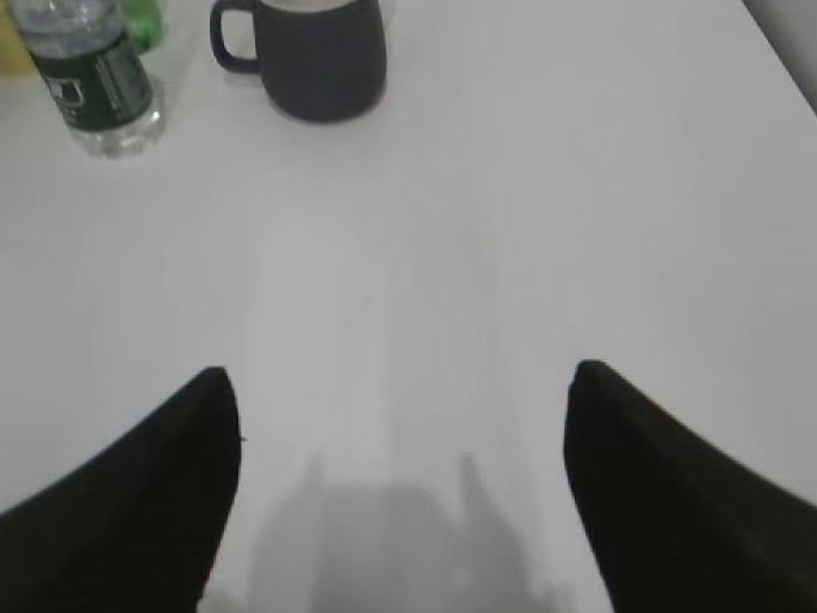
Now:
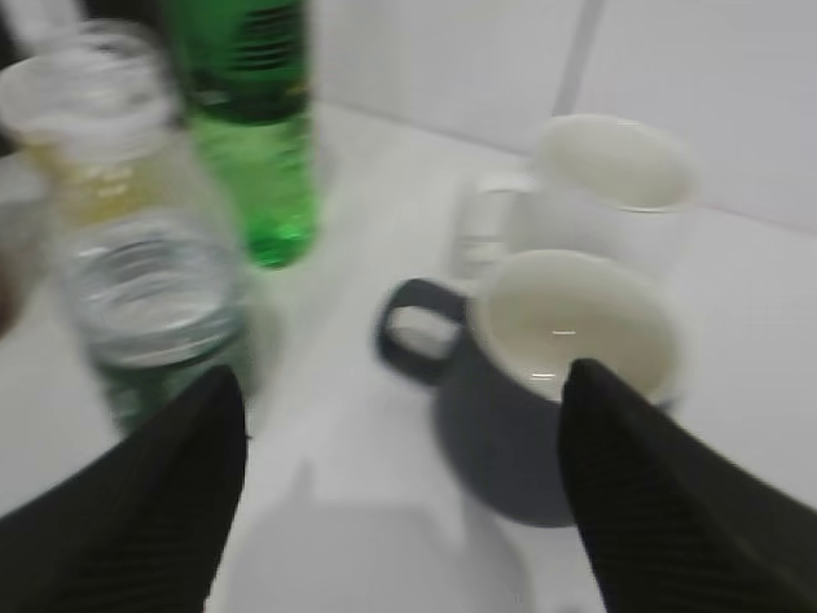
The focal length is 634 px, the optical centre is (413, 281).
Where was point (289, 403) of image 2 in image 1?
[178, 110]
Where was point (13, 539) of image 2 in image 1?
on the gripper
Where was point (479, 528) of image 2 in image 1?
[308, 129]
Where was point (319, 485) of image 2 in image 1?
[210, 137]
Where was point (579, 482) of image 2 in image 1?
on the gripper
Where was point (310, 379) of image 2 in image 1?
[187, 96]
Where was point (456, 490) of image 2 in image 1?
[291, 118]
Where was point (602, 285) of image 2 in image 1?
out of view
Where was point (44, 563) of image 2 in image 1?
on the gripper
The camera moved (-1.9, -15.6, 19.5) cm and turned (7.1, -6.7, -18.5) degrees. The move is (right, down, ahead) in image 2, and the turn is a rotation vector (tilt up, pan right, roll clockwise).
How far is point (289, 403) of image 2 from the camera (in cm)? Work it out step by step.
Same point in image 1: (178, 110)
Lens distortion: small
Corrected for the turn = (178, 110) rotated by (-7.1, 6.7, 18.5) degrees = (313, 145)
Disparity in y = 145 - 403 = -258 px
Pixels from centre = 145 - 281 = -136 px
Depth = (focal length * move down - pixels from centre * move ahead) / disparity = (634 * (-15.6) - (-136) * 19.5) / (-258) = (-9890.4 - (-2652)) / (-258) = -7238.4 / (-258) = 28.1 cm
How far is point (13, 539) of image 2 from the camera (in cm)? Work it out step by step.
Same point in image 1: it moves with the camera, so can't triangulate
Depth by eye: about 6.9 cm
